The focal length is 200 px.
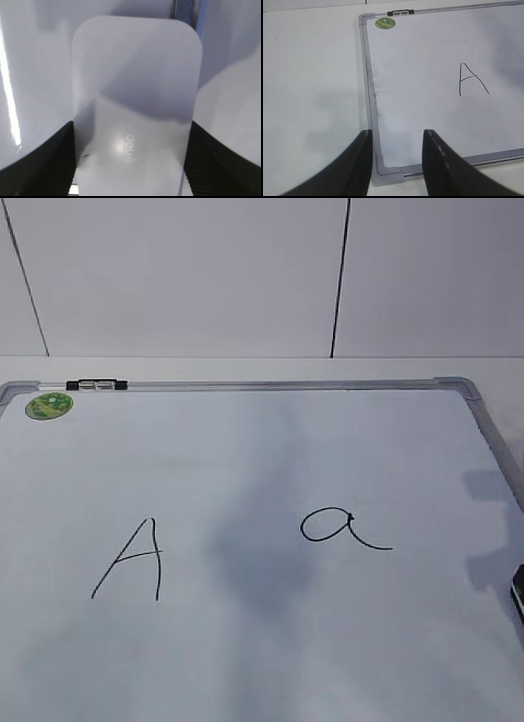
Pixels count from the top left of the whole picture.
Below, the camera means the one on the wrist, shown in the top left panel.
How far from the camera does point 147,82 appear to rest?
0.322 ft

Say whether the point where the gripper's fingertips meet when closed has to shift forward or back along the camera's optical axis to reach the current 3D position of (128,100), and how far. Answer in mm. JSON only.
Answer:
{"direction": "back", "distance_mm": 21}

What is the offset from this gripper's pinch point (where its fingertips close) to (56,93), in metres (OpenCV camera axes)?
(-0.052, -0.023, 0.023)

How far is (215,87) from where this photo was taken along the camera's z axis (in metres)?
0.142

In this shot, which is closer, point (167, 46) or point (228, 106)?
point (167, 46)

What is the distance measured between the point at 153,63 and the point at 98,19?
3.3 cm

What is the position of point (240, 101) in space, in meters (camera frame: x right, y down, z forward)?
(0.079, 0.008, 0.146)

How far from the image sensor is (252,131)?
0.509 feet

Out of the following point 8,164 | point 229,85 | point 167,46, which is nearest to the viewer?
point 167,46

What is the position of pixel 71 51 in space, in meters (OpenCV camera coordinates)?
(-0.040, -0.026, 0.132)

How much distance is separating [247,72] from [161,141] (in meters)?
0.080

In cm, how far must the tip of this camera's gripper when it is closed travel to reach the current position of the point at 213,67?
7.2

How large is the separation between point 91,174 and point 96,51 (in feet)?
0.227

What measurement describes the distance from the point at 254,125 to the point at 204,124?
0.122 ft

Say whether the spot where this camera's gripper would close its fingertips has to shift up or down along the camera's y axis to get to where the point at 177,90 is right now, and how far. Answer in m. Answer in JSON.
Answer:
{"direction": "up", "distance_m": 0.025}

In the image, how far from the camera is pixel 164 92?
9.9 cm

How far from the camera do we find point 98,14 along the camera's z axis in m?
0.123

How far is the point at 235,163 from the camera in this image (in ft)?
0.246

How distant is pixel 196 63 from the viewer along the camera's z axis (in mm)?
96

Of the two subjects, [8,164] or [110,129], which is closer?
[110,129]

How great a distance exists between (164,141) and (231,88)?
0.070m

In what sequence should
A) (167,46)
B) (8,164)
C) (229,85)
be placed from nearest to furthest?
(167,46), (229,85), (8,164)

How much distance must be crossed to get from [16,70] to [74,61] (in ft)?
0.214

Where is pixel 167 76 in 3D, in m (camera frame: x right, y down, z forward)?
(0.018, -0.007, 0.097)

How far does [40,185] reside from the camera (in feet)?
0.227

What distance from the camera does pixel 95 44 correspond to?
3.77 inches

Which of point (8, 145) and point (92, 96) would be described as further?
point (8, 145)
